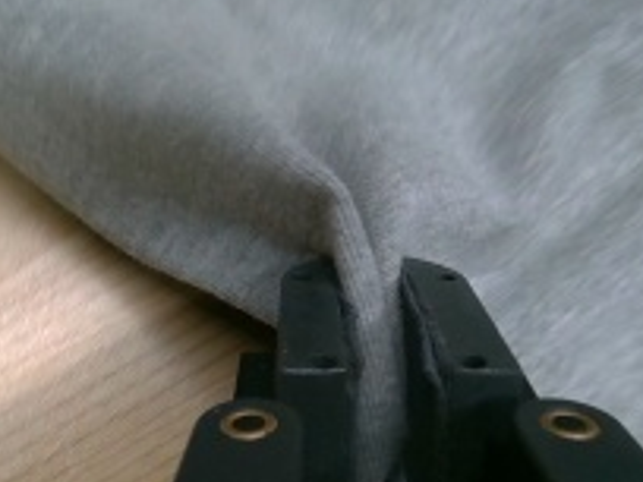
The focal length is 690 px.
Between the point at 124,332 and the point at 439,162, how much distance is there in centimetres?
6.9

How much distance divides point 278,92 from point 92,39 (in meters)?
0.041

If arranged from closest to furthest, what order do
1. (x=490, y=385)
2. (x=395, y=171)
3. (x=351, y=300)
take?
1. (x=490, y=385)
2. (x=351, y=300)
3. (x=395, y=171)

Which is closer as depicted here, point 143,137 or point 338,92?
point 143,137

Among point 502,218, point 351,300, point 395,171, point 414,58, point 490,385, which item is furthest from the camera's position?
point 414,58

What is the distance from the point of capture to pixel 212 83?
0.104 metres

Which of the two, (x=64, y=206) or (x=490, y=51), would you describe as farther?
(x=490, y=51)

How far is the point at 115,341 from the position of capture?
0.400ft

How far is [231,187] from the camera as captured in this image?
4.05 inches

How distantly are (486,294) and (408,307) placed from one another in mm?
39

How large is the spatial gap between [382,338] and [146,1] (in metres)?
0.071

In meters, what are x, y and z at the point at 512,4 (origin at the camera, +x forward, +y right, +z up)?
(0.174, 0.047, 0.058)

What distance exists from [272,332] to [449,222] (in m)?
0.039

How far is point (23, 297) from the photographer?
12.1 cm

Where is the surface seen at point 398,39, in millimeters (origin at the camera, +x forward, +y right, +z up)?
(162, 18, 47)

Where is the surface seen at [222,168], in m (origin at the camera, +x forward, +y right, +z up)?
(0.101, -0.015, 0.011)

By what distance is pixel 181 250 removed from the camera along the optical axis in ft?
0.351

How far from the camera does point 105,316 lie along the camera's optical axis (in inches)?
4.86

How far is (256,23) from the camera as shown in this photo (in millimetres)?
146

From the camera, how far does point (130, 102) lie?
0.324ft

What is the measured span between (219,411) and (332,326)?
0.020 m

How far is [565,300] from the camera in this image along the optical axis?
13.4 centimetres

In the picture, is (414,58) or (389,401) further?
(414,58)
